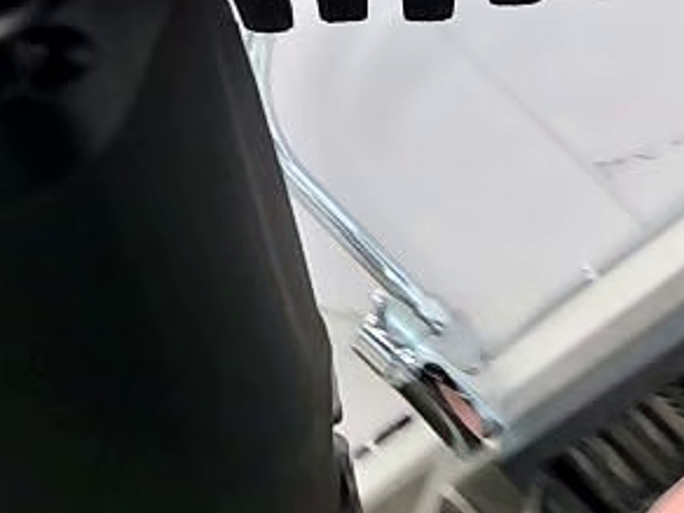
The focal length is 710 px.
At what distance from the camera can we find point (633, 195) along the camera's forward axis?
467 millimetres

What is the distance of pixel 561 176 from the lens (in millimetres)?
481

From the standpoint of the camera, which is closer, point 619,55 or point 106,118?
point 106,118

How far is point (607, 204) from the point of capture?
1.559ft

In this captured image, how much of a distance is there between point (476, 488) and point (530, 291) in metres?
0.154

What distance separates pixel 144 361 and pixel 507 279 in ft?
1.588

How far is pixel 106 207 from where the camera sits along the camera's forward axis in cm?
5.2

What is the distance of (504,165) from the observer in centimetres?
49.3

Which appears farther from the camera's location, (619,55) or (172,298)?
(619,55)

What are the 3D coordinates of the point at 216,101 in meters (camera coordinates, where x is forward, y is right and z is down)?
(0.059, -0.011, -0.013)

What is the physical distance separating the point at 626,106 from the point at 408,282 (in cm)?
20.7

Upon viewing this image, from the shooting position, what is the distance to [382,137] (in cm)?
52.0

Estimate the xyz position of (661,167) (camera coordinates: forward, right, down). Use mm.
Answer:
(454, 211, -58)

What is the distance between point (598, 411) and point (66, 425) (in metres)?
0.342

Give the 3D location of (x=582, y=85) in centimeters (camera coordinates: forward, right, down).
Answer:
(45.4, 16.0, -11.3)

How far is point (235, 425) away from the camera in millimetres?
63

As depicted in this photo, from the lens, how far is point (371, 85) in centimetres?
50.9

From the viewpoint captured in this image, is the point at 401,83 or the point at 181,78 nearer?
the point at 181,78

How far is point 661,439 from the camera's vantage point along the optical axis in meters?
0.347

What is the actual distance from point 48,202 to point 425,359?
46.1 cm

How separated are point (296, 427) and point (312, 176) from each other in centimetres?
49.1
